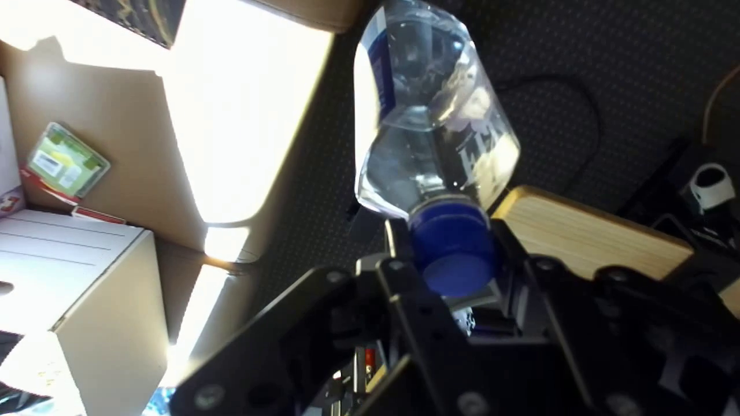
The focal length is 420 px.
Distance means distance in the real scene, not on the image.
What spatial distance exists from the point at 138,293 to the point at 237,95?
44.5cm

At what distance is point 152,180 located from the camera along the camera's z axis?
0.717 metres

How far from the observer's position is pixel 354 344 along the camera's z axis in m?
0.122

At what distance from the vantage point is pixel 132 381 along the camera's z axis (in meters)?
0.833

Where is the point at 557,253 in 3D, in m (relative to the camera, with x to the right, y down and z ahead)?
(0.207, 0.050, 0.476)

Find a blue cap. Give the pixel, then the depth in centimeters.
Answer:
(453, 249), 14.5 centimeters

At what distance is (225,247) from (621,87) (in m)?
1.079

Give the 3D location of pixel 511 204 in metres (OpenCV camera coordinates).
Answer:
(0.142, -0.005, 0.436)

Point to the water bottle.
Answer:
(430, 132)

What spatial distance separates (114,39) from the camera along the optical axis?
0.572 metres

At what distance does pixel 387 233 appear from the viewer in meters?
0.162

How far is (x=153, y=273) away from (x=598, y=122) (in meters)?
1.187

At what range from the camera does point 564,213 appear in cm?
44.1

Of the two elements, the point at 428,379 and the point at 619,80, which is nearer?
the point at 428,379

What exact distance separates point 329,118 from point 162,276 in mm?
571

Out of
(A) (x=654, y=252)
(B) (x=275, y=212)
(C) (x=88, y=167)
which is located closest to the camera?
(A) (x=654, y=252)

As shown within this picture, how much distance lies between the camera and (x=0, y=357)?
0.704 metres

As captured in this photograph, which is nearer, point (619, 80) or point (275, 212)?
point (275, 212)

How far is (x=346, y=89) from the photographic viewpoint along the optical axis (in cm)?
111.0
